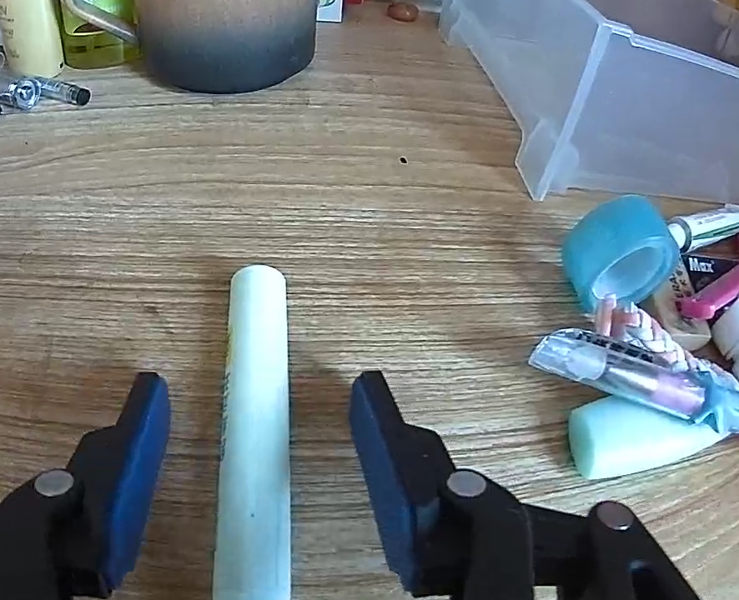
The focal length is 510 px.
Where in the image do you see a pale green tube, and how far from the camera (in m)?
(253, 469), 0.104 m

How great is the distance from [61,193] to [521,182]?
0.596ft

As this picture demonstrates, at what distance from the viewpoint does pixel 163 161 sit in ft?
0.588

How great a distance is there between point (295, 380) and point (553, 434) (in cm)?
7.4

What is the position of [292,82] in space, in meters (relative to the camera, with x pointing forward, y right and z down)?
(0.227, -0.034, -0.104)

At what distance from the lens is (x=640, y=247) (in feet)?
0.459

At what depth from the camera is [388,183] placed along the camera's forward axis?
189mm

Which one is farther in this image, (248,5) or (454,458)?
(248,5)

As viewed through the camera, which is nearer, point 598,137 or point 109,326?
point 109,326

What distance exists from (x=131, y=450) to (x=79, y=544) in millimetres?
23

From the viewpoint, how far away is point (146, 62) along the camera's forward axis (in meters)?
0.203

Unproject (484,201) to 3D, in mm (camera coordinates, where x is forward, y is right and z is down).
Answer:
(191, 45, -37)

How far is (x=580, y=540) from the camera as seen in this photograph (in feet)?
0.237

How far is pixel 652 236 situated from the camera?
14.1 centimetres

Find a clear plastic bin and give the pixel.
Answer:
(655, 70)

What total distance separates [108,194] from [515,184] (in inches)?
6.25

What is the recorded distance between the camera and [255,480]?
103mm

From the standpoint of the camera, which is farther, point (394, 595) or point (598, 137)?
point (598, 137)

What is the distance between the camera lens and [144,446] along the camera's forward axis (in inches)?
3.44
